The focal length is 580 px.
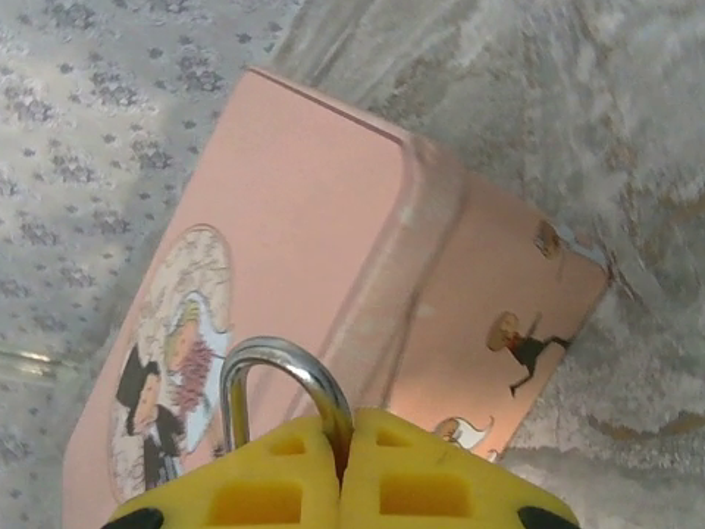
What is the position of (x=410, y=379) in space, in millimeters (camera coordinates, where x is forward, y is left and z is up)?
(162, -16, -32)

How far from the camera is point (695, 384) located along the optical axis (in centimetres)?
15.7

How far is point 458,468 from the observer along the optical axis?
0.075m

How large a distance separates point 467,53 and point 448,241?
0.166m

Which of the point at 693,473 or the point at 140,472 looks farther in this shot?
the point at 140,472

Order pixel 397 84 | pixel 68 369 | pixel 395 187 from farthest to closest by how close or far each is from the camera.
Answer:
pixel 68 369 > pixel 397 84 > pixel 395 187

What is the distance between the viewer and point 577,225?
200 mm

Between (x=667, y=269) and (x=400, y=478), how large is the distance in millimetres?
133

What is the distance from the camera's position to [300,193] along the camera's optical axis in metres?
0.184

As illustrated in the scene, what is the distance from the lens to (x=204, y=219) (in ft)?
0.820

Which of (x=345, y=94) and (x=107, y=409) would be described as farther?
(x=345, y=94)

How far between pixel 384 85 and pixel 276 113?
128 millimetres

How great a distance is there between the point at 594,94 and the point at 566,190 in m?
0.037

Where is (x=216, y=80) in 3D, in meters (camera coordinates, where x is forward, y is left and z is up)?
(0.564, 0.137, 0.186)

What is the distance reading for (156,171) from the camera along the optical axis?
0.637 m

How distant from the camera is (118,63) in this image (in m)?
0.534

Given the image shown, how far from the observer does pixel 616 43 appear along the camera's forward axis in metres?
0.208

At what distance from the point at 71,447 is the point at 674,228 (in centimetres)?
30.6

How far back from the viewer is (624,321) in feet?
0.580

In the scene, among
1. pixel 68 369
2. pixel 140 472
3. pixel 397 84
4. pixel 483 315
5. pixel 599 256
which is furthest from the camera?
pixel 68 369

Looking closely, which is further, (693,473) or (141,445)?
(141,445)

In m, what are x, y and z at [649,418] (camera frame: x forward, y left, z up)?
(0.163, -0.082, -0.042)

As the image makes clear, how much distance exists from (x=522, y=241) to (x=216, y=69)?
1.555ft
